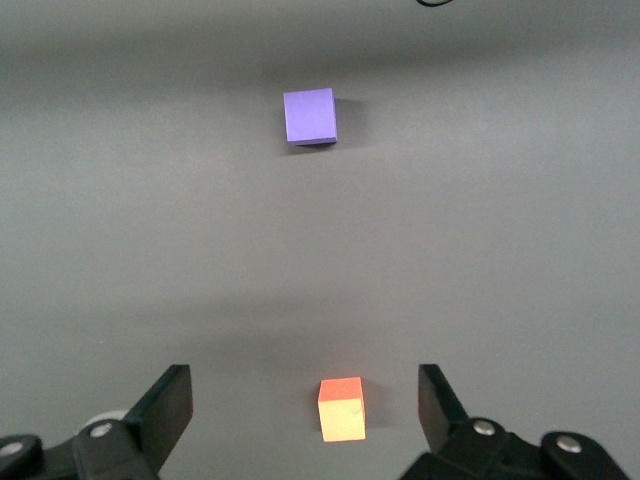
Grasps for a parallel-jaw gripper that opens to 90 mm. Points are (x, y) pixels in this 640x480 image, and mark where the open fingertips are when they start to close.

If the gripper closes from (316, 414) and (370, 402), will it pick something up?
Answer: Yes

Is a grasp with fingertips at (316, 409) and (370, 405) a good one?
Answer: Yes

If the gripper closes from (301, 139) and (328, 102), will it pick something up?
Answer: No

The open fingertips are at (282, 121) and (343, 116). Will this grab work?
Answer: Yes

